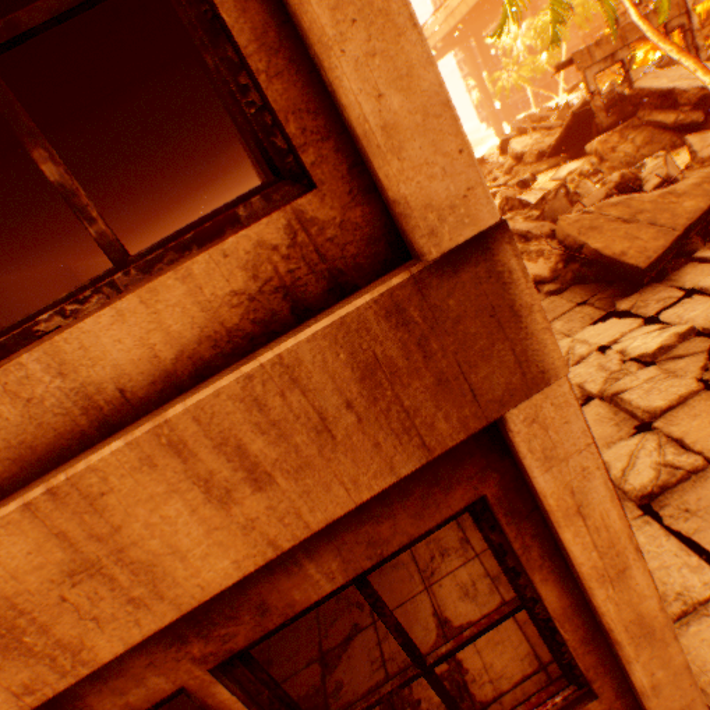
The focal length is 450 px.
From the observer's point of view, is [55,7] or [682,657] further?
[682,657]

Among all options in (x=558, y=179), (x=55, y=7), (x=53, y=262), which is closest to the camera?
(x=55, y=7)

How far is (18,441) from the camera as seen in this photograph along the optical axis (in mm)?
1581

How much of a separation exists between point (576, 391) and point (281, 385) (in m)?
5.48

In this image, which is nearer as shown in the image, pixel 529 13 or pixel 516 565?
pixel 516 565

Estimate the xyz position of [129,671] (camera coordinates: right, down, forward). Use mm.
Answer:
(-892, 1259, 1904)

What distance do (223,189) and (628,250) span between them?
15876mm

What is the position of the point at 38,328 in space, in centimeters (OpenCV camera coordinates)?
(-103, -9, 154)

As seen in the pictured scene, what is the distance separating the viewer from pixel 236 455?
5.16 ft

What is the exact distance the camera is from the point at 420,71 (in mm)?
1323

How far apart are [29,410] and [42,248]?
12437mm

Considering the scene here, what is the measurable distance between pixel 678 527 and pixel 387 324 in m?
3.86

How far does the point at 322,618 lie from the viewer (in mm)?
4536

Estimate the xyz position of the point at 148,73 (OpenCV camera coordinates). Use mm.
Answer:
(-2487, -3434, 5475)

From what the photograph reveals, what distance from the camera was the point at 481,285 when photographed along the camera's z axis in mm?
1538

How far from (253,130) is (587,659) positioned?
2.97m

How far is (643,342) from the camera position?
19.4 feet

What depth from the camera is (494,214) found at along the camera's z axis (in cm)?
148

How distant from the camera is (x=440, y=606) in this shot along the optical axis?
394cm

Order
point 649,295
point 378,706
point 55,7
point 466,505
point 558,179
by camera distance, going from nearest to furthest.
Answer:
point 55,7 < point 466,505 < point 378,706 < point 649,295 < point 558,179

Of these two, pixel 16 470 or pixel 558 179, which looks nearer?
pixel 16 470

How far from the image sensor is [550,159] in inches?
818

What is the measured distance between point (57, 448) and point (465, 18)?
78.2 m
